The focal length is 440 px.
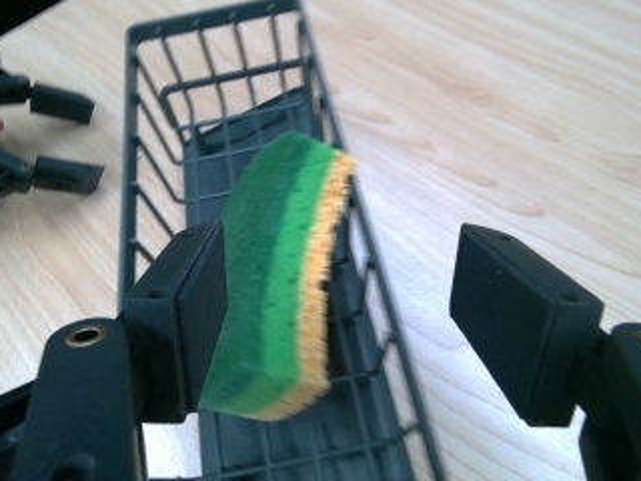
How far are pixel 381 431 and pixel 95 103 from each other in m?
0.32

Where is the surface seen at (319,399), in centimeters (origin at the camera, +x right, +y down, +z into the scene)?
(-0.1, 6.8, 18.6)

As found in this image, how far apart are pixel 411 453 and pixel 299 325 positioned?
0.394ft

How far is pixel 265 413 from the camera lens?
13.1cm

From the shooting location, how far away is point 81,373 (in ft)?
0.18

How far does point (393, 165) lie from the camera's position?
29.3 centimetres

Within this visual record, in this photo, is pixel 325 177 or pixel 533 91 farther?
pixel 533 91

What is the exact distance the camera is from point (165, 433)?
8.65 inches

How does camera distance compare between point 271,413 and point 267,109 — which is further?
point 267,109

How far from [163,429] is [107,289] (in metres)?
0.09

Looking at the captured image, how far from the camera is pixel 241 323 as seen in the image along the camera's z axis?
0.13 meters

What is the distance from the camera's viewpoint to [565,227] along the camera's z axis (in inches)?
10.36

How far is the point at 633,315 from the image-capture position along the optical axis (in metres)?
0.24

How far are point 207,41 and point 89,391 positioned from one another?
374 millimetres

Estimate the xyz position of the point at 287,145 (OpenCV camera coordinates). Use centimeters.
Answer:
(-1.2, -3.4, 15.6)

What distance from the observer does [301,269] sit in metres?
0.14

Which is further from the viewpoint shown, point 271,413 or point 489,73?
point 489,73

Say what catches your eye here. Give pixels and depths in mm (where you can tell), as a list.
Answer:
- sponge [281,275]: 138 mm
- basket [181,121]
